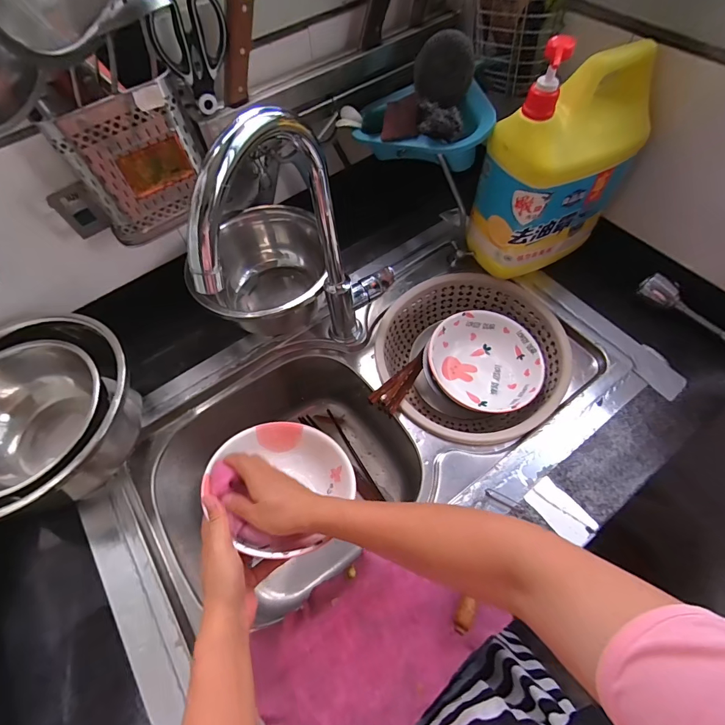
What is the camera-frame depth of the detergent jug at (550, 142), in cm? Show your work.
Edges: (644, 39), (495, 277)
Real size across the view ~ 39.8 cm
Apparent size = sqrt((644 - 495)**2 + (277 - 39)**2) = 281 px
Focal length ~ 390 px
Depth = focal length * real size / apparent size = 390 * 39.8 / 281 = 55.2 cm
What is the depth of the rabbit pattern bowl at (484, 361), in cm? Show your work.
Edges: (426, 361), (544, 361)
Real size across the view ~ 18.7 cm
Apparent size = 544 - 426 = 118 px
Depth = focal length * real size / apparent size = 390 * 18.7 / 118 = 61.8 cm
